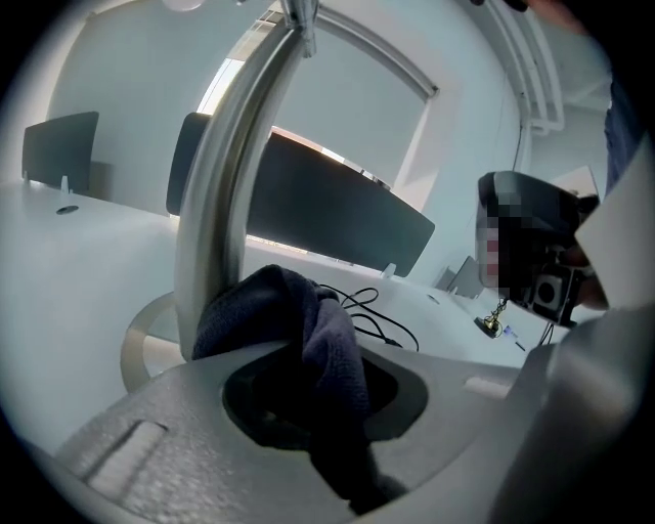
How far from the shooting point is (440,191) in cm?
54.9

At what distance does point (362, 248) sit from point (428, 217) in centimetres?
38.8

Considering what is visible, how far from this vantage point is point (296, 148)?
0.946ft

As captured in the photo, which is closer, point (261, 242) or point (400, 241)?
point (261, 242)

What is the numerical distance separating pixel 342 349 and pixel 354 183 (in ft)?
1.230

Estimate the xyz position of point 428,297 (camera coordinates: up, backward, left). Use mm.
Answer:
(-153, -559, -420)

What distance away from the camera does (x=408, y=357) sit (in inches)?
2.53

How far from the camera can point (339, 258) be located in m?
0.445

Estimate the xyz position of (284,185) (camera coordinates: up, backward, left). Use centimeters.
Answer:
(16.6, -31.8, 9.3)

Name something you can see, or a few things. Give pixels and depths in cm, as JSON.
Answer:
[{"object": "silver lamp", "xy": [210, 206], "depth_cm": 6.6}]

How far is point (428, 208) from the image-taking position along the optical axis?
1.844 feet

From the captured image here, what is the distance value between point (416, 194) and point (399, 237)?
27.5cm

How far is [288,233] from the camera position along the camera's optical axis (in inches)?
14.58

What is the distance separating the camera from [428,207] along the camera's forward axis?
559mm

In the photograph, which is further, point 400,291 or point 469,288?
point 469,288

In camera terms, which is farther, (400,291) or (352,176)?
(400,291)

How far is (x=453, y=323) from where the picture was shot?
1.380 ft

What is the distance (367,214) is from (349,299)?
0.235 m
